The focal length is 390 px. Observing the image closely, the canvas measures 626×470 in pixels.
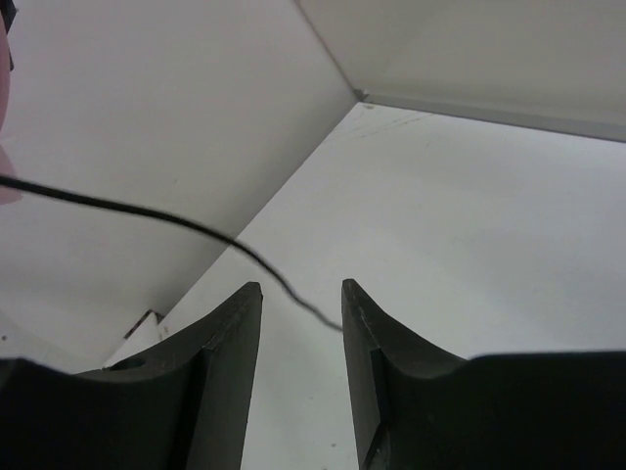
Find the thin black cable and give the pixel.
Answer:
(196, 227)

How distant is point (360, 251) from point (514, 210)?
227 millimetres

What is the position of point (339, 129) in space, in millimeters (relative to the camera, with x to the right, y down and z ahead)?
(57, -246, 881)

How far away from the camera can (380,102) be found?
2.765 ft

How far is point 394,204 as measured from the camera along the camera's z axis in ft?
2.047

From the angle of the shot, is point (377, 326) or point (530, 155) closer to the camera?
point (377, 326)

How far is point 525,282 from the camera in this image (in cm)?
42.1

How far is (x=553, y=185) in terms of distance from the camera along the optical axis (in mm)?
469

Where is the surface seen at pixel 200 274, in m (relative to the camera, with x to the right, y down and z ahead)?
(-0.286, 0.092, 0.962)

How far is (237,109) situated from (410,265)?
0.550 meters

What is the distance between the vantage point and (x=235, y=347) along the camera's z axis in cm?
9.8

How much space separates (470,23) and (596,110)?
19.6cm

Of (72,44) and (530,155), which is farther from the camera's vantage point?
(72,44)

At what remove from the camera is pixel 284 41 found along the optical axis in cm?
85.0

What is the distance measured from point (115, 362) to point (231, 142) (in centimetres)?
57.3

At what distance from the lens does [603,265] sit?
1.255 ft

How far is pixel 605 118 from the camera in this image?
18.72 inches

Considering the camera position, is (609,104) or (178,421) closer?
(178,421)
